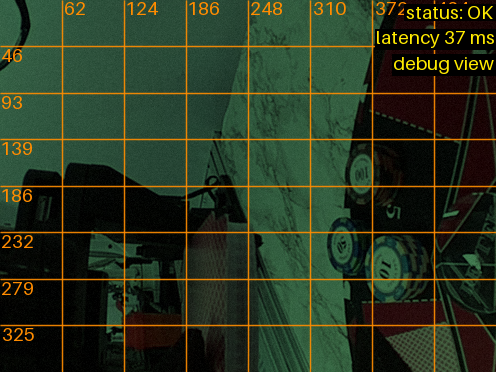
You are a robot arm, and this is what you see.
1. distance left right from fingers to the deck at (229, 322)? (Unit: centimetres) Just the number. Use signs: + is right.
-1.5
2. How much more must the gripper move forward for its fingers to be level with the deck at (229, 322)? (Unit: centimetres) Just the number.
0.7
